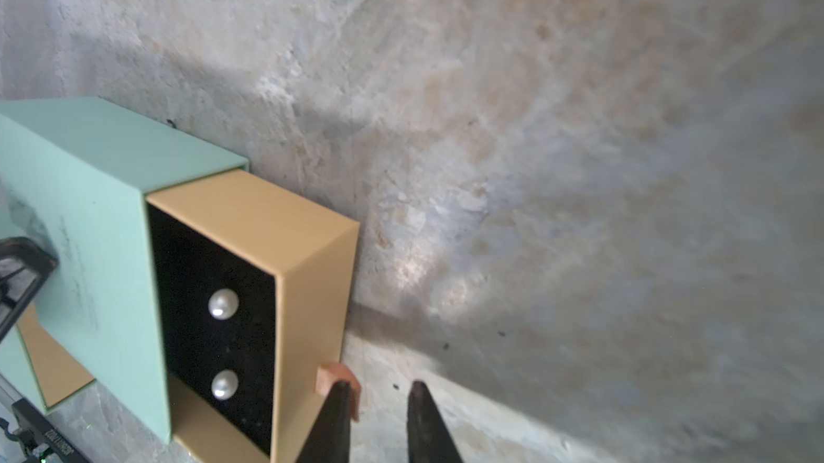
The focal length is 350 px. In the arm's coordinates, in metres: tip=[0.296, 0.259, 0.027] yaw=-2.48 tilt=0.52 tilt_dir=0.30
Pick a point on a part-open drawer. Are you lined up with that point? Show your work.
Part-open drawer: pixel (303, 256)
Spot straight below the gripper: (408, 366)
Gap right in the picture ≈ -0.016 m
Gap up in the picture ≈ 0.041 m
Picture right, in the arm's axes = (cos(yaw), sin(yaw)) = (cos(-2.48), sin(-2.48)) = (-0.789, -0.614)
Picture up, in the arm's axes = (-sin(yaw), cos(yaw)) = (0.614, -0.789)
Move = gap right × picture right + gap up × picture up = -0.016 × (-0.789, -0.614) + 0.041 × (0.614, -0.789) = (0.038, -0.023) m
New position = tip + move = (0.296, 0.259) + (0.038, -0.023) = (0.334, 0.236) m
Length of the move = √(0.038² + (-0.023)²) = 0.044 m
Lined up (within 0.02 m)? 0.044 ≥ 0.02, so no
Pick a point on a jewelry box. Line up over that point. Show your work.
Jewelry box: pixel (80, 235)
Spot straight below the gripper: (408, 366)
Gap right in the picture ≈ -0.098 m
Gap up in the picture ≈ 0.033 m
Picture right, in the arm's axes = (cos(yaw), sin(yaw)) = (cos(-2.48), sin(-2.48)) = (-0.789, -0.614)
Picture up, in the arm's axes = (-sin(yaw), cos(yaw)) = (0.614, -0.789)
Move = gap right × picture right + gap up × picture up = -0.098 × (-0.789, -0.614) + 0.033 × (0.614, -0.789) = (0.098, 0.034) m
New position = tip + move = (0.296, 0.259) + (0.098, 0.034) = (0.394, 0.293) m
Length of the move = √(0.098² + 0.034²) = 0.104 m
Lined up to begin with (within 0.02 m)? 0.104 ≥ 0.02, so no
